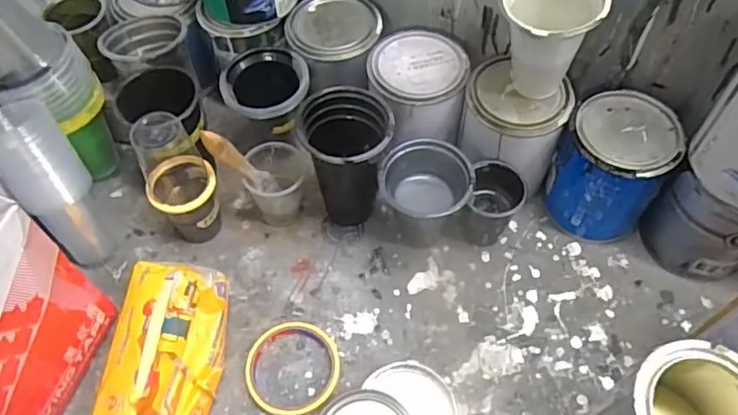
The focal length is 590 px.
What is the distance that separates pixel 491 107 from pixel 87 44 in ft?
1.426

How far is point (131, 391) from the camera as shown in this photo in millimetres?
523

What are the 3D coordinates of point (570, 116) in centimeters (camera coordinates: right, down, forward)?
(20.1, -9.1, 58.9)

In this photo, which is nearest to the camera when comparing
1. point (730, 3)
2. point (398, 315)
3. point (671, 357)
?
point (671, 357)

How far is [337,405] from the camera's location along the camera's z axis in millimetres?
558

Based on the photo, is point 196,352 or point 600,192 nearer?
point 196,352

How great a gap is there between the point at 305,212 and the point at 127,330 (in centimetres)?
23.1

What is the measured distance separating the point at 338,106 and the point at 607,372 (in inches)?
14.59

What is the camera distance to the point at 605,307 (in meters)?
0.616

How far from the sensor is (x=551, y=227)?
0.673 metres

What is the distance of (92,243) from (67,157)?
0.344 feet

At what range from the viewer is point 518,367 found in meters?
0.583

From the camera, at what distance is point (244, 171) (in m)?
0.601

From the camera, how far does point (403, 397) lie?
0.559m

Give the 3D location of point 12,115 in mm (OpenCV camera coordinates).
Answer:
(-342, -88, 566)

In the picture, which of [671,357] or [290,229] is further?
[290,229]

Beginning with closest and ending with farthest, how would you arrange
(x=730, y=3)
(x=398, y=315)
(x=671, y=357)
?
(x=671, y=357) < (x=730, y=3) < (x=398, y=315)

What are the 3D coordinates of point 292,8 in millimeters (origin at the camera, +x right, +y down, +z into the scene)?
(-88, -228, 678)

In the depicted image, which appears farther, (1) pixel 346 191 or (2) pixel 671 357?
(1) pixel 346 191

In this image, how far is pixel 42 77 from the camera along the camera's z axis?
594 mm

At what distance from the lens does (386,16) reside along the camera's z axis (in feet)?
2.312

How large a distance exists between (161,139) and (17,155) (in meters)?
0.148

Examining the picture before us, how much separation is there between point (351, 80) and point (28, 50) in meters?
0.323
